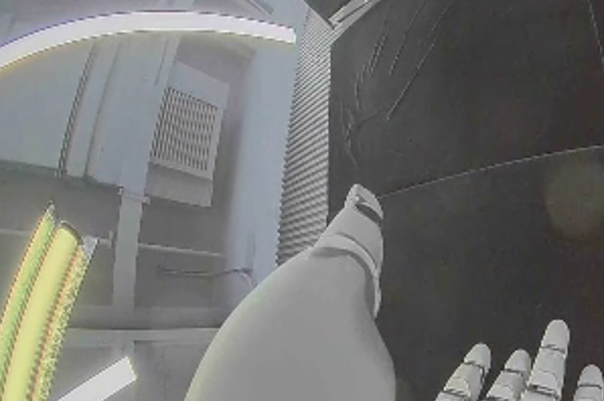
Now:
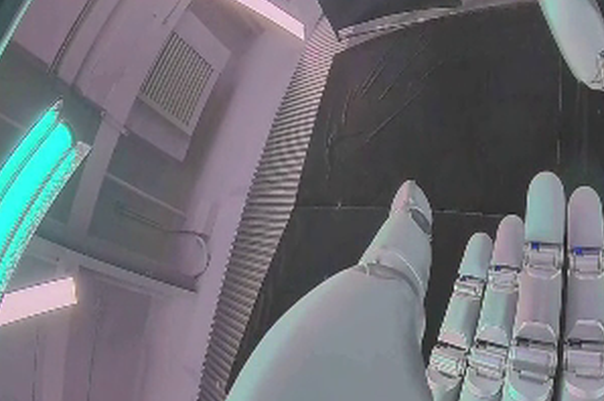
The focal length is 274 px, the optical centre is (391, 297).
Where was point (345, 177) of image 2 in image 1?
[375, 164]
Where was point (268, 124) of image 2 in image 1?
[283, 139]
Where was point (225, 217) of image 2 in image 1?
[263, 245]
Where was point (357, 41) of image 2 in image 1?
[352, 21]
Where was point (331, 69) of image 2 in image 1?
[332, 60]
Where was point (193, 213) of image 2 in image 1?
[232, 251]
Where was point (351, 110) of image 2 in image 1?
[364, 93]
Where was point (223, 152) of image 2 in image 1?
[247, 183]
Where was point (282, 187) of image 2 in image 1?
[312, 196]
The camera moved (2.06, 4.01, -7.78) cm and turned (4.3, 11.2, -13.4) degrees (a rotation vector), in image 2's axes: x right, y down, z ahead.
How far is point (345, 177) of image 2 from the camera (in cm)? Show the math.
In image 1: (375, 164)
Lens distortion: too large to triangulate
Depth ≈ 100.7 cm
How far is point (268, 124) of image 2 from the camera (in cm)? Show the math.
In image 1: (283, 139)
Lens distortion: too large to triangulate
Depth ≈ 142.3 cm
